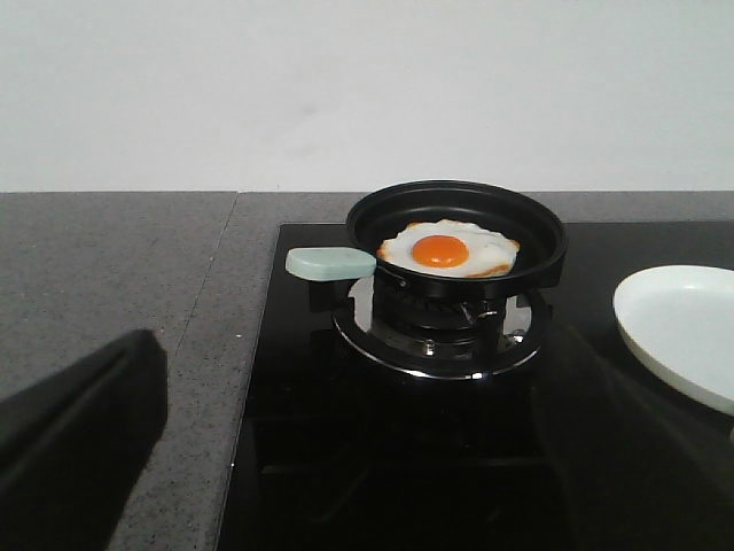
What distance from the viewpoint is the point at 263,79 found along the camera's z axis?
632mm

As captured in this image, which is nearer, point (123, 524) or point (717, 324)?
point (123, 524)

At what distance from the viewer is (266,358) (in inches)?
16.53

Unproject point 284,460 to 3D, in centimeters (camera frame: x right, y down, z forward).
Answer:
(-5.0, 12.6, 33.9)

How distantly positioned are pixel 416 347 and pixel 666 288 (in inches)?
9.39

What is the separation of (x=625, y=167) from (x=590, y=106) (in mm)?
102

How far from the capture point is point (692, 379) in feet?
1.319

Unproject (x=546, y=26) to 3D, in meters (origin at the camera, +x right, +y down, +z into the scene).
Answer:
(0.196, -0.245, 0.623)

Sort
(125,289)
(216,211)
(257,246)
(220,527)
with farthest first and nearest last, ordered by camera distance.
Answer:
(216,211) > (257,246) > (125,289) > (220,527)

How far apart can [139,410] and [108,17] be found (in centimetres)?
61.1

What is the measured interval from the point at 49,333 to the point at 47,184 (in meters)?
0.306

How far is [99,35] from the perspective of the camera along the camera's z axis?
0.597m

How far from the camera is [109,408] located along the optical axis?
0.273ft

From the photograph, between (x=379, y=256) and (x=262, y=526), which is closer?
(x=262, y=526)

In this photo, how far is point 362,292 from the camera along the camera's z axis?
0.482 metres

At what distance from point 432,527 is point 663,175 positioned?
23.70 inches

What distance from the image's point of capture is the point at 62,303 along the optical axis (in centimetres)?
48.3

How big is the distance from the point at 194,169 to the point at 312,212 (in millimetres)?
159

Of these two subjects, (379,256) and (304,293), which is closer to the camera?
(379,256)

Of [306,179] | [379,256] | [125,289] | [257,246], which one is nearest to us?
[379,256]

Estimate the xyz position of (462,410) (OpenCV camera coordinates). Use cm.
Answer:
(6.4, 10.7, 37.8)

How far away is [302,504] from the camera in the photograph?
1.028 ft

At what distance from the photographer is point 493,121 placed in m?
0.677
